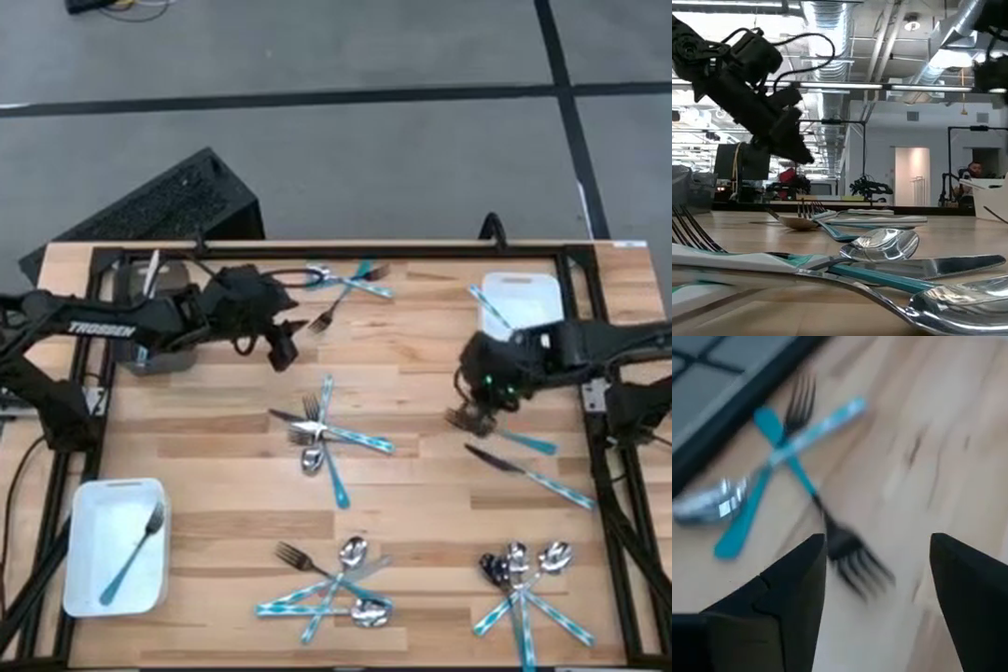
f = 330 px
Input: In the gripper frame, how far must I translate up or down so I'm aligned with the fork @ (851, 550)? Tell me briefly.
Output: The fork @ (851, 550) is 55 mm down.
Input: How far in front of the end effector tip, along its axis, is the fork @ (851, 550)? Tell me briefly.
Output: Roughly 96 mm ahead of the tips.
